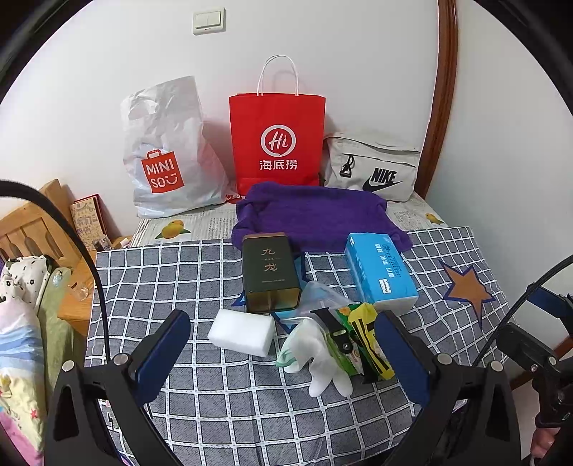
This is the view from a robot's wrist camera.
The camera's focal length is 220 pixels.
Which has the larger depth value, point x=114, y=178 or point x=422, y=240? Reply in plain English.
Point x=114, y=178 is the farther one.
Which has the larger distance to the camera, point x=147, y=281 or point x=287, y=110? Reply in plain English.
Point x=287, y=110, I'd say.
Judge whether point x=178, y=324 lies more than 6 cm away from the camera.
Yes.
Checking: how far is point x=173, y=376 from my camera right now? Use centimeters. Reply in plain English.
Looks like 24.8 cm.
